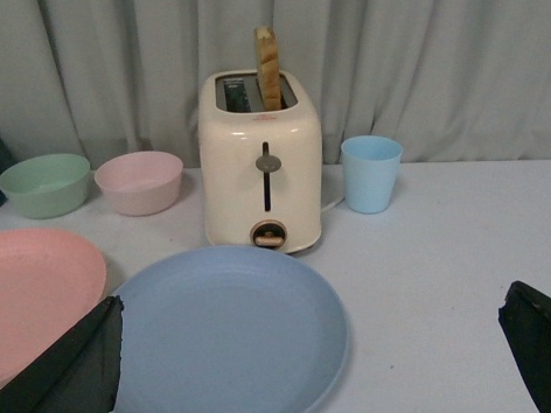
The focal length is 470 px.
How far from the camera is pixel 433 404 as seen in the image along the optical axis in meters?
0.381

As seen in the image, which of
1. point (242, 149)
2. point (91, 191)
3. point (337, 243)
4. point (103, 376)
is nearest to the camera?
point (103, 376)

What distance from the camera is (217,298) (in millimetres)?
474

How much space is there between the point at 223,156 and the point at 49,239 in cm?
23.7

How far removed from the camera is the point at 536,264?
1.749 ft

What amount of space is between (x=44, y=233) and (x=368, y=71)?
457 millimetres

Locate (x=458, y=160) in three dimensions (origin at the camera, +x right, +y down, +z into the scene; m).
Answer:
(0.286, -0.073, 0.737)

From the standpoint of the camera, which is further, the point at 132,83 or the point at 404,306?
the point at 132,83

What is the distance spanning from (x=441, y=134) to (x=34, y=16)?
1.917 ft

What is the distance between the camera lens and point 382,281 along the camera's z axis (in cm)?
50.7

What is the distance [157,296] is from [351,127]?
372 mm

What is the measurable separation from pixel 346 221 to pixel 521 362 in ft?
1.673

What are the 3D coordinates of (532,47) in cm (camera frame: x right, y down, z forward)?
(34.6, -21.5, 62.9)

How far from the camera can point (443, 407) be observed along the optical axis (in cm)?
37.8

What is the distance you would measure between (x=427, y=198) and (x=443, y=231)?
75 mm

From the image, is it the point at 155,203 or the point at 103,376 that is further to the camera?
the point at 155,203

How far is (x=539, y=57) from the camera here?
0.637 m

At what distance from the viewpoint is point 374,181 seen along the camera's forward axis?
584 millimetres

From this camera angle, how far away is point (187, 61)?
614mm

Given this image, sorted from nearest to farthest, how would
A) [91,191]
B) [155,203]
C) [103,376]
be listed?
[103,376] → [155,203] → [91,191]

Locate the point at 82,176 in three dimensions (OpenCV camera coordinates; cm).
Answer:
(-25.9, -4.0, 61.1)

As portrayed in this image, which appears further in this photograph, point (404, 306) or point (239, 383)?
point (404, 306)

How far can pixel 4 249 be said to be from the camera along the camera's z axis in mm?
524
